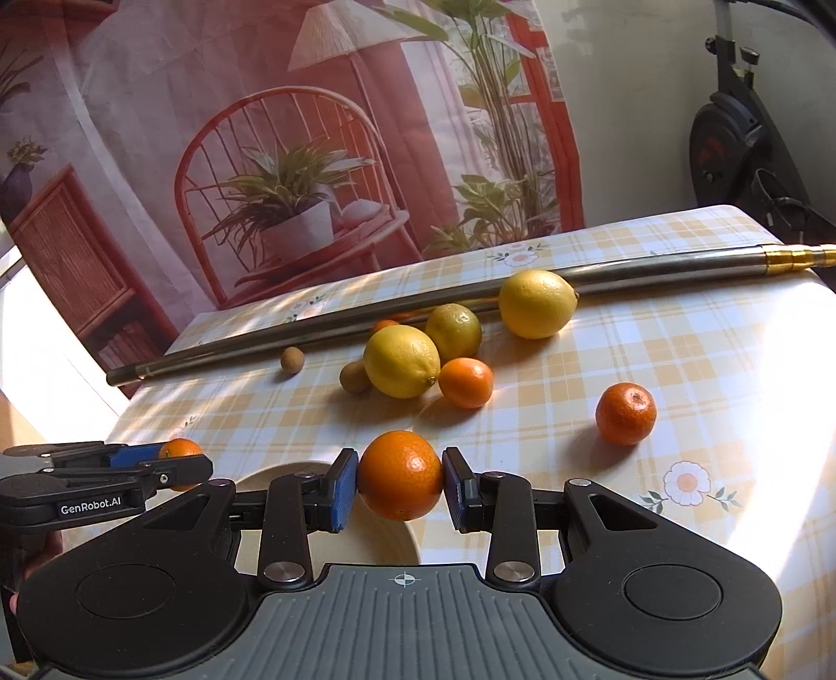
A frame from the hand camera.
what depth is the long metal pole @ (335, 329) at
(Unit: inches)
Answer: I'd estimate 15.9in.
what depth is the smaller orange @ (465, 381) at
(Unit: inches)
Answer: I'd estimate 10.6in.
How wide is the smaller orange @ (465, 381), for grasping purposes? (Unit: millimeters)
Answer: About 39mm, judging by the image.
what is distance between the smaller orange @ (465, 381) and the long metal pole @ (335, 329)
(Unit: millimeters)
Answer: I'd say 183mm.
